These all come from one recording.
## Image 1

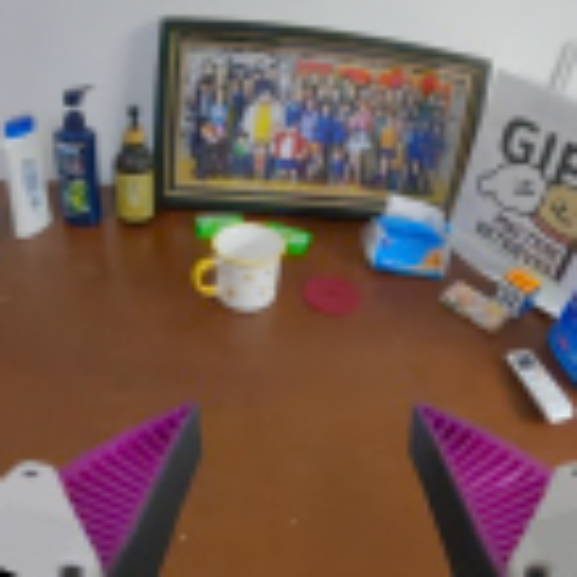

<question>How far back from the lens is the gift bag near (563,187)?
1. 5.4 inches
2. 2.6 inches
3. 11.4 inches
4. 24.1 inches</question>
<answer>4</answer>
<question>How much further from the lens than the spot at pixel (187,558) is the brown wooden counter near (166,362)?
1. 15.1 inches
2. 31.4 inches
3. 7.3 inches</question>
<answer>3</answer>
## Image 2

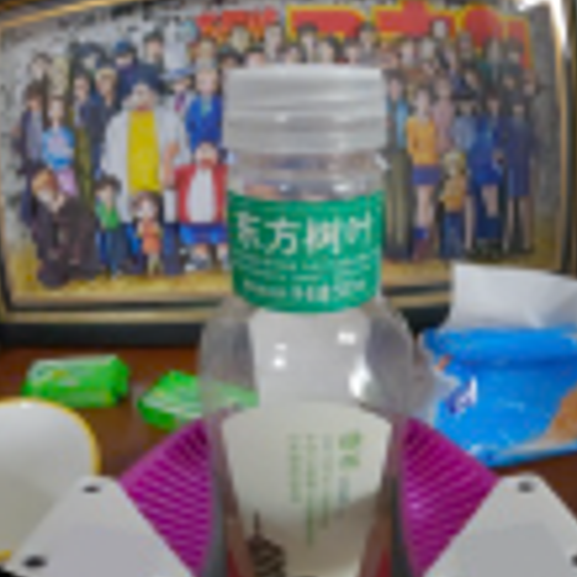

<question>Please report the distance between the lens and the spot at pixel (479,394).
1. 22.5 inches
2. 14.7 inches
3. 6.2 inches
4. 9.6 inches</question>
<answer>4</answer>
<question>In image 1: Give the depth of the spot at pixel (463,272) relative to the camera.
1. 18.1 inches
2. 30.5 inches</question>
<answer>2</answer>
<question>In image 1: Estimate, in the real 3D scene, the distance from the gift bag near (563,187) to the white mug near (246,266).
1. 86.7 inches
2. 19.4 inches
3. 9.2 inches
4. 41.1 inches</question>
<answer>2</answer>
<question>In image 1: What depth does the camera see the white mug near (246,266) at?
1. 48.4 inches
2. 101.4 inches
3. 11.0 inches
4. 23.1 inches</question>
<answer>4</answer>
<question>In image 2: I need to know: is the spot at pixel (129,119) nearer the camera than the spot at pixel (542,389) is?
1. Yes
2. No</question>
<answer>2</answer>
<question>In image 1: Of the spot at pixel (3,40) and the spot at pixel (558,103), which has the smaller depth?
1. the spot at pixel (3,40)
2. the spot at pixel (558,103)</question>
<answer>2</answer>
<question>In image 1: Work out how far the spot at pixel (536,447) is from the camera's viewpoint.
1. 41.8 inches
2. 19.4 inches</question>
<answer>2</answer>
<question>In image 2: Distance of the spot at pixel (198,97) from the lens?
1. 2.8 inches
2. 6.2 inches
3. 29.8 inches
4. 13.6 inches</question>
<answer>4</answer>
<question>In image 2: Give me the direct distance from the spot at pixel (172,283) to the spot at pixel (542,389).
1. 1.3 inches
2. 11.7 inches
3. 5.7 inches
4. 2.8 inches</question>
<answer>2</answer>
